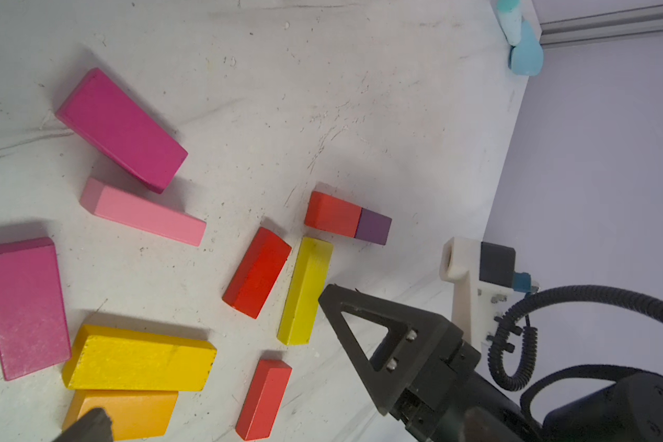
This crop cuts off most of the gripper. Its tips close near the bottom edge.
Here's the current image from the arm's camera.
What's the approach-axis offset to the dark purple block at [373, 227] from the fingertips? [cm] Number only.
25.9
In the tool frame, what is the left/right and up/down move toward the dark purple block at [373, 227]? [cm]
right by 8.5, down by 7.3
